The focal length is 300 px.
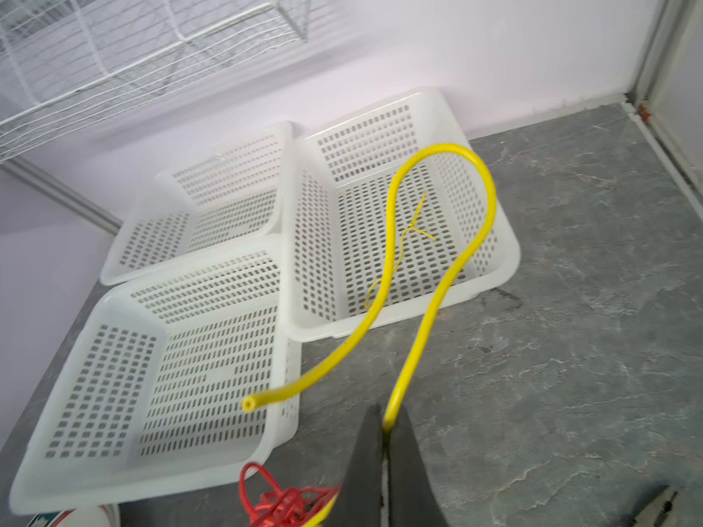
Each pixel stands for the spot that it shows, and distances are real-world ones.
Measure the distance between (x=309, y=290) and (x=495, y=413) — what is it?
0.253 meters

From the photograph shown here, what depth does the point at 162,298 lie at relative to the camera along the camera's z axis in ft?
1.684

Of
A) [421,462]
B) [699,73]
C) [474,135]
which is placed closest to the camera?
[421,462]

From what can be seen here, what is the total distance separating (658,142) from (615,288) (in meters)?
0.262

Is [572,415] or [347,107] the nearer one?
[572,415]

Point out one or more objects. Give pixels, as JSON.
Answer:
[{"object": "yellow cable", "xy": [451, 275]}]

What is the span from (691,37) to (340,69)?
0.489m

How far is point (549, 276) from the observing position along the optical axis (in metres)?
0.346

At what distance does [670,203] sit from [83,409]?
2.654ft

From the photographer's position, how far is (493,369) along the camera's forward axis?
32.6 cm

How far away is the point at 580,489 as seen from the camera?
0.831ft

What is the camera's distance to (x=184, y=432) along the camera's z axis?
17.71 inches

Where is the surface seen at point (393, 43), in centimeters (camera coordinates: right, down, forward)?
(6.6, -31.8, 44.0)

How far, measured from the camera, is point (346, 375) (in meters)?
0.395

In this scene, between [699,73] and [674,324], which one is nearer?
[674,324]

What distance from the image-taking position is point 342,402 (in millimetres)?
380

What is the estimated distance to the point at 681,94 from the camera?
1.194 ft

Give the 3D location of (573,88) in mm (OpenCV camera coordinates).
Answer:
(377, -278, 454)
